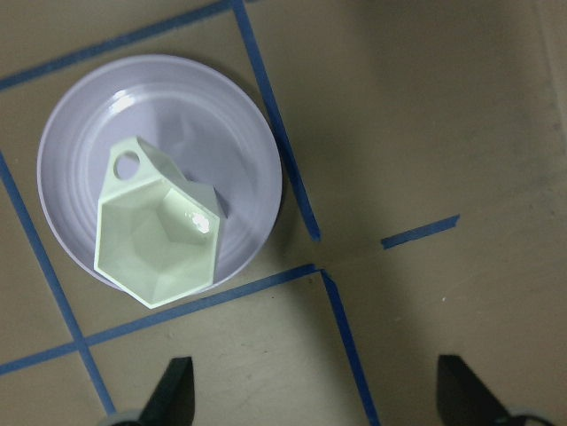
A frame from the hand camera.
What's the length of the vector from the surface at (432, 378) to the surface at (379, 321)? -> 8 cm.
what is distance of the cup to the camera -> 34 cm.
